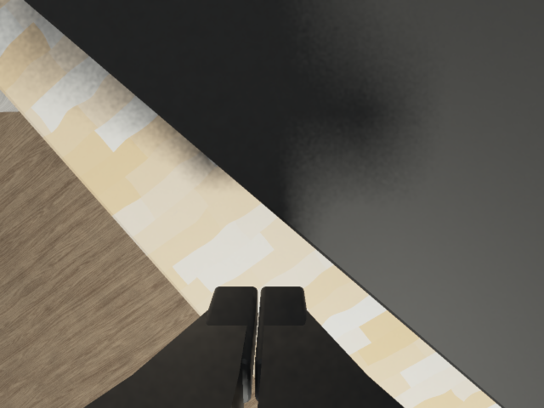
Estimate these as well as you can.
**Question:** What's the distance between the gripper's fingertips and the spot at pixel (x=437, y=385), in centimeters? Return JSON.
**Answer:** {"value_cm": 9.7}

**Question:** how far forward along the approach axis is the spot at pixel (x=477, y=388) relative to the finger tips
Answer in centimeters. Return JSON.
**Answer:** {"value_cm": 4.1}

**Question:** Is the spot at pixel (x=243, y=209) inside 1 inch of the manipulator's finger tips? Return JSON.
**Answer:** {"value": false}

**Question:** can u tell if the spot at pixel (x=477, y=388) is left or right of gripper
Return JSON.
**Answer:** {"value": "right"}

